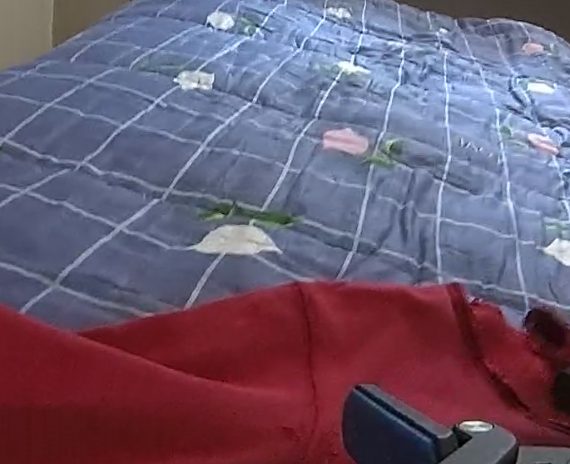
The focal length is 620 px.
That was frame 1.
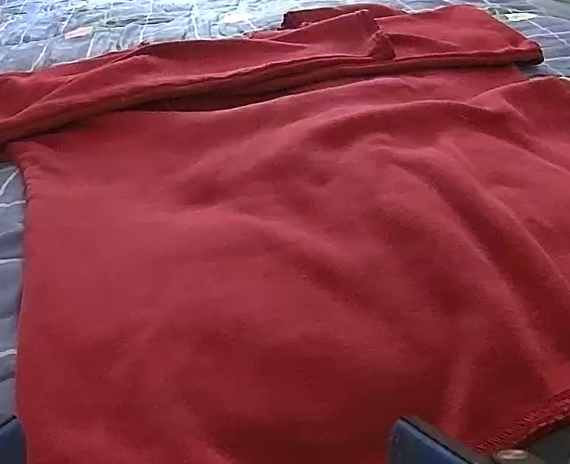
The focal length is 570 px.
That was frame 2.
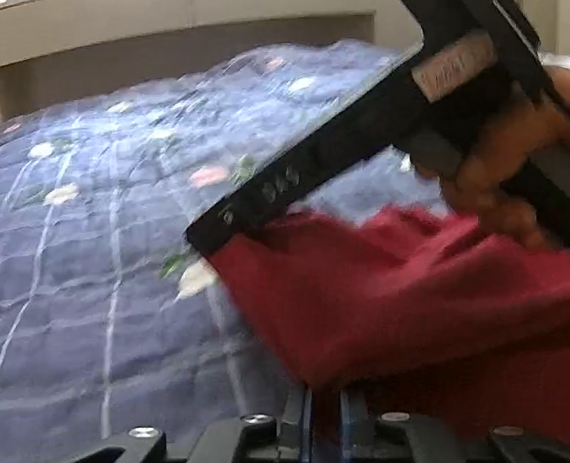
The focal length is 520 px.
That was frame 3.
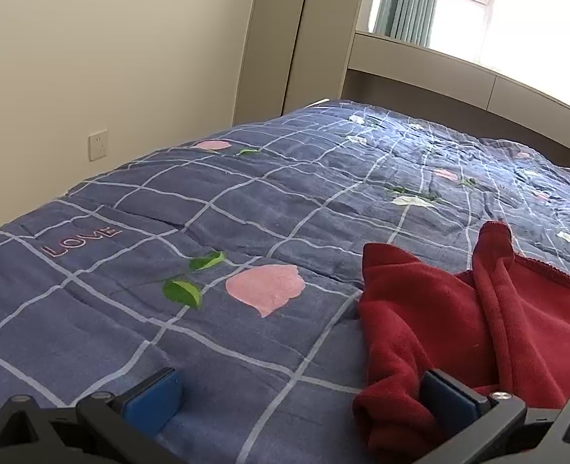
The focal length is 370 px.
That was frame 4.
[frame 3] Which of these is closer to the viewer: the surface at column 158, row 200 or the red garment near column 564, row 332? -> red garment near column 564, row 332
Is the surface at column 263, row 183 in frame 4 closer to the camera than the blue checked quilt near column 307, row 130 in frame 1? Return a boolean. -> true
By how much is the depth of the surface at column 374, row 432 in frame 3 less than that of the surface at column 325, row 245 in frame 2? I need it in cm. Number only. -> 15.8
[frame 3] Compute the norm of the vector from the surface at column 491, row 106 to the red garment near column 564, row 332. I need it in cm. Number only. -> 11.7
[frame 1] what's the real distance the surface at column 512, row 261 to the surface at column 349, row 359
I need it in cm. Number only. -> 21.0
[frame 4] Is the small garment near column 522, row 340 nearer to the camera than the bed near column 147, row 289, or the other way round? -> small garment
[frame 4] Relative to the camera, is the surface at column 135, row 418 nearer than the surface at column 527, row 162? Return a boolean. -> true
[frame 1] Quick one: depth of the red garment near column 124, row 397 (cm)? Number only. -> 22.6
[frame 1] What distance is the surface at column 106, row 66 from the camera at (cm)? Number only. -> 58.8
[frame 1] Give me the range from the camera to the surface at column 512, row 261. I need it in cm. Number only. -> 45.0
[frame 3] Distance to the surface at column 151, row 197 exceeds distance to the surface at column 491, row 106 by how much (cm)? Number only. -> 30.1
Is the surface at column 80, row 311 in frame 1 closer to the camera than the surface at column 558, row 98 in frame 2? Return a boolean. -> true
